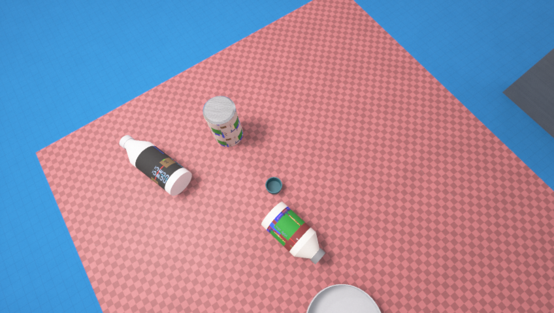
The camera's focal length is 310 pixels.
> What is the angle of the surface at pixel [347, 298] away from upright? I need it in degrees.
90
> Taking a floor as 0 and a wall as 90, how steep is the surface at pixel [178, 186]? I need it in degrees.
90
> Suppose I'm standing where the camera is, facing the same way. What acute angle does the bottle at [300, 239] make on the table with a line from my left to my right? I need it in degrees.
43
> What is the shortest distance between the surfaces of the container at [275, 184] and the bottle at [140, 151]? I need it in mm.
162
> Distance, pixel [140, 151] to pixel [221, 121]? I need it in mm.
193
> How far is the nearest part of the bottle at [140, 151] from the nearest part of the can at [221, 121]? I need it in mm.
92
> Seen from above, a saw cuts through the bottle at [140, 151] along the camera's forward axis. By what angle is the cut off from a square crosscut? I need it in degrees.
36
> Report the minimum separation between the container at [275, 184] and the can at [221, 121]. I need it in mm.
116
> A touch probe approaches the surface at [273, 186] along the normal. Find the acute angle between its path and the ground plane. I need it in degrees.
90
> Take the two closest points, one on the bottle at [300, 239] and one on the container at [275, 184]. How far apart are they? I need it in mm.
27
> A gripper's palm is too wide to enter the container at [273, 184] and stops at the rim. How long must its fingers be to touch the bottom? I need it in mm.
18
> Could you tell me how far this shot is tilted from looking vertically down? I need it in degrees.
21
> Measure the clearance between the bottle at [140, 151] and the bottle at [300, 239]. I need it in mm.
190
